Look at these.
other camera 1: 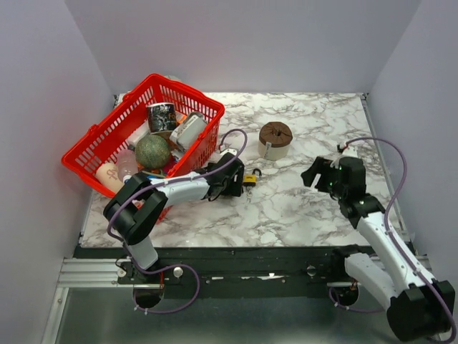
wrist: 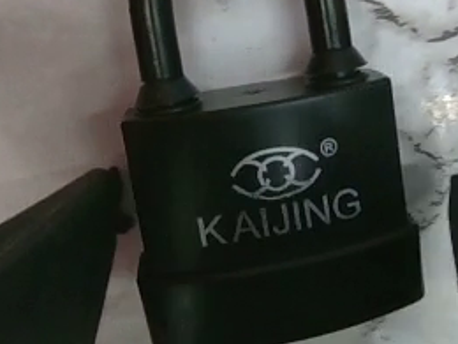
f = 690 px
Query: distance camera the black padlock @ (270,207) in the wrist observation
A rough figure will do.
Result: 13 cm
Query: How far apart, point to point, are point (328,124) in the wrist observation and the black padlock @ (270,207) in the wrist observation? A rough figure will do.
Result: 2 cm
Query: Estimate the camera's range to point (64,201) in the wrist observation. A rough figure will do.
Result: 13 cm
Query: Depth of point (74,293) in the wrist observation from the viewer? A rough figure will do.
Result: 13 cm
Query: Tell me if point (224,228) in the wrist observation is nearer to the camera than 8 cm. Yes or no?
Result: no
